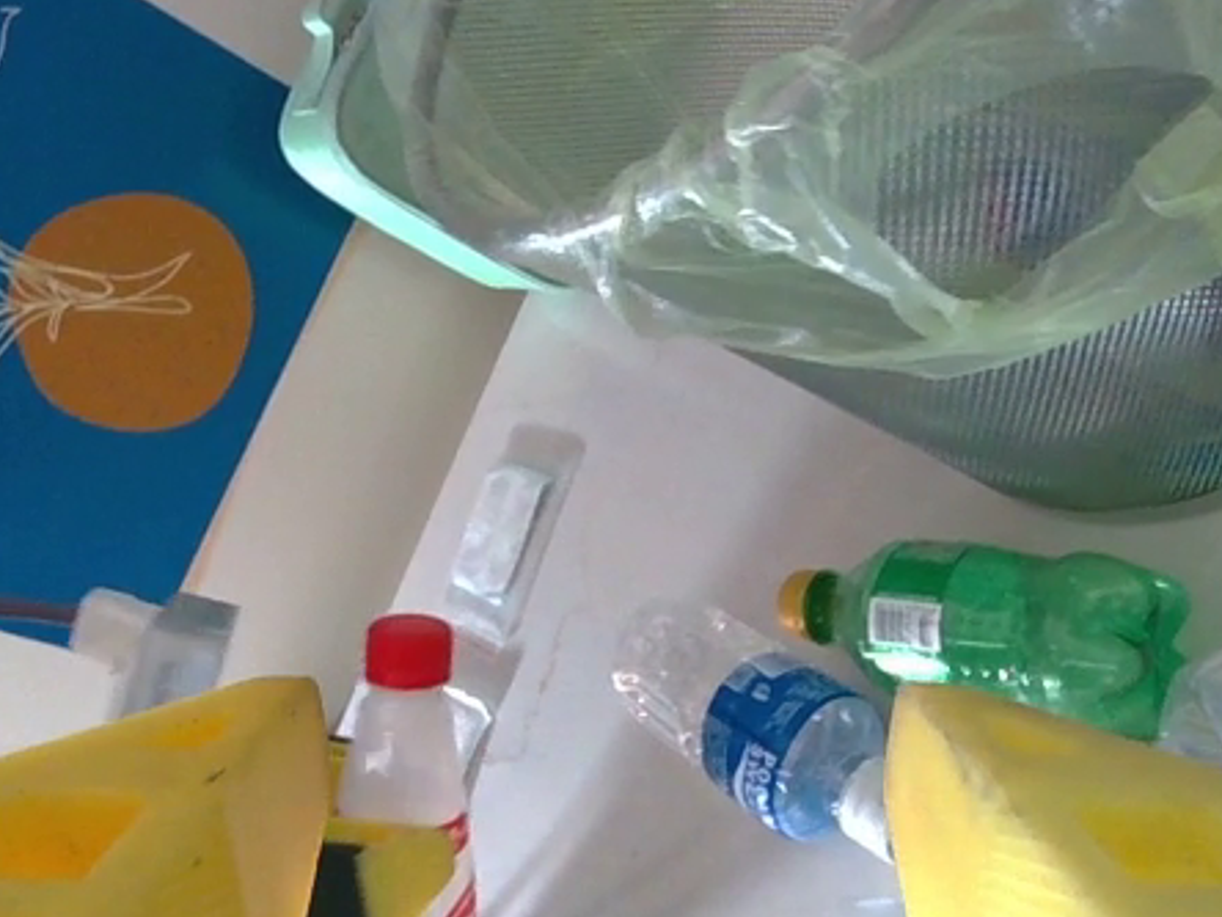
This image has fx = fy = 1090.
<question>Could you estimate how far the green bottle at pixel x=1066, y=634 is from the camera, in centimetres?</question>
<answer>36 cm</answer>
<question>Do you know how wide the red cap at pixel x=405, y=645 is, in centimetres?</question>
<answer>3 cm</answer>
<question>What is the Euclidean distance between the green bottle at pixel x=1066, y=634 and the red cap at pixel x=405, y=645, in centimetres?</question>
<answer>22 cm</answer>
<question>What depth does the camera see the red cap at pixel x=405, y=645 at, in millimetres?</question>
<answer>360 mm</answer>
